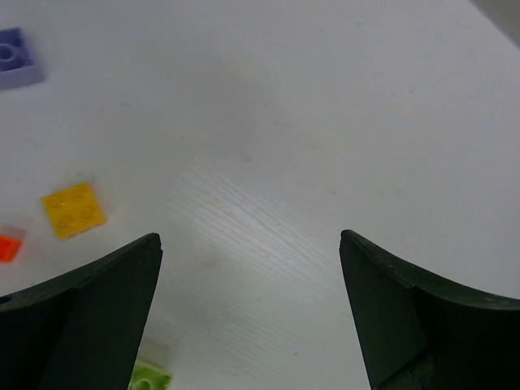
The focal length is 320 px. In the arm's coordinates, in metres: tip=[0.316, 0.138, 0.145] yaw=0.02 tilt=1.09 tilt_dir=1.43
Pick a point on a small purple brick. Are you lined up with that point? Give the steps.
Small purple brick: pixel (19, 69)
Spot straight below the gripper: (213, 248)
Offset right in the image ~ -0.142 m
Offset up in the image ~ 0.122 m
Image right, in the arm's axes = (cos(yaw), sin(yaw)) = (cos(0.02), sin(0.02)) = (1.000, 0.020)
Image up, in the arm's axes = (-sin(yaw), cos(yaw)) = (-0.020, 1.000)
Move = offset right * image right + offset up * image up = -0.142 * (1.000, 0.020) + 0.122 * (-0.020, 1.000) = (-0.144, 0.119) m
Goal = tip + move = (0.316, 0.138) + (-0.144, 0.119) = (0.172, 0.257) m
Length of the move = sqrt((-0.144)**2 + 0.119**2) = 0.187 m
Lined up (within 0.02 m)? 0.187 >= 0.02, so no
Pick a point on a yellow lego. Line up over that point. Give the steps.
Yellow lego: pixel (73, 210)
Spot straight below the gripper: (213, 248)
Offset right in the image ~ -0.101 m
Offset up in the image ~ 0.025 m
Image right, in the arm's axes = (cos(yaw), sin(yaw)) = (cos(0.02), sin(0.02)) = (1.000, 0.020)
Image up, in the arm's axes = (-sin(yaw), cos(yaw)) = (-0.020, 1.000)
Move = offset right * image right + offset up * image up = -0.101 * (1.000, 0.020) + 0.025 * (-0.020, 1.000) = (-0.102, 0.023) m
Goal = tip + move = (0.316, 0.138) + (-0.102, 0.023) = (0.214, 0.161) m
Length of the move = sqrt((-0.102)**2 + 0.023**2) = 0.105 m
Lined up already (within 0.02 m)? 0.105 >= 0.02, so no
